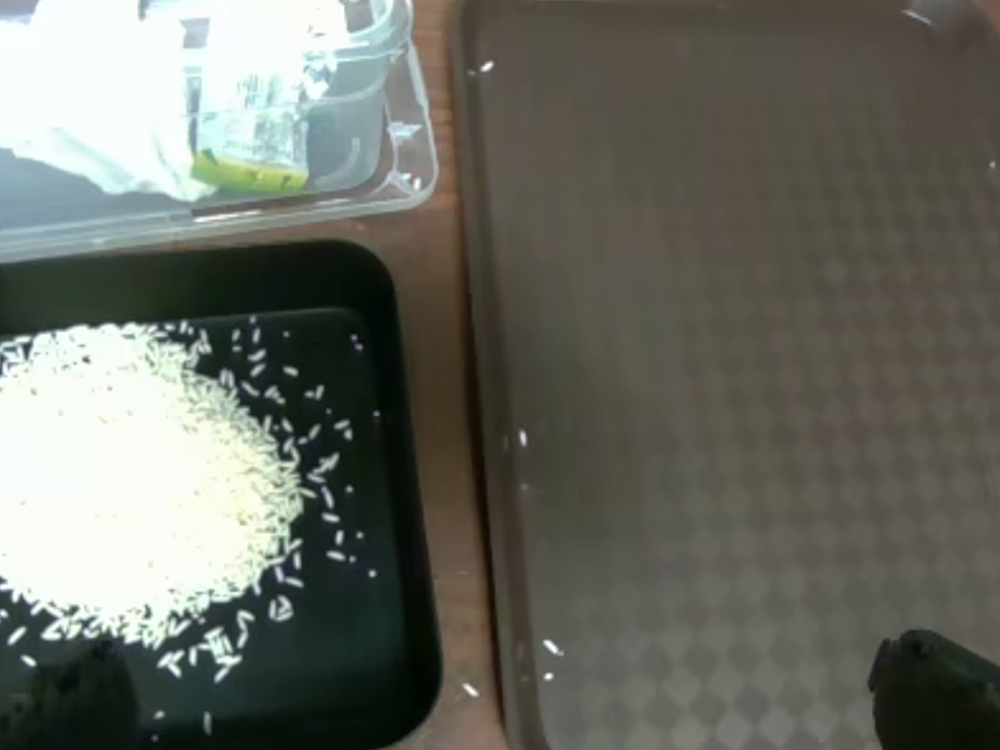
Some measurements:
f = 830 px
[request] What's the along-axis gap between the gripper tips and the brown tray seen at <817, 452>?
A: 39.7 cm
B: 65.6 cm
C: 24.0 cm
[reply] C
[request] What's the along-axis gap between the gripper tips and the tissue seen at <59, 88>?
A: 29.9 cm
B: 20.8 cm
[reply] A
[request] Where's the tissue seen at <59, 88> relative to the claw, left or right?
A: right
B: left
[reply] B
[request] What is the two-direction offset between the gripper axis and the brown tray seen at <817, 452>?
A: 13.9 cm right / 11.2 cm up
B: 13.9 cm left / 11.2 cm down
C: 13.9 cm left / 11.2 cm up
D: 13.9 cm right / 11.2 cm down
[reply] D
